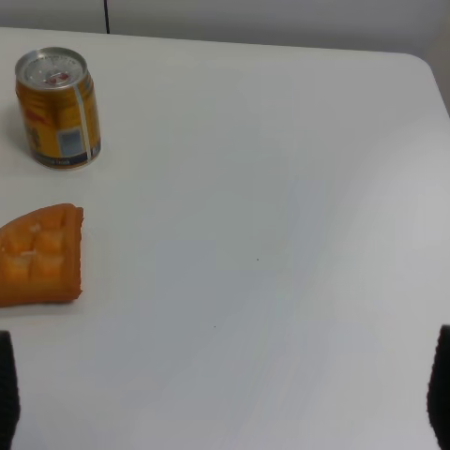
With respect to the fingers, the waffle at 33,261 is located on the left.
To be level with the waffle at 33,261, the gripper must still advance 28 cm.
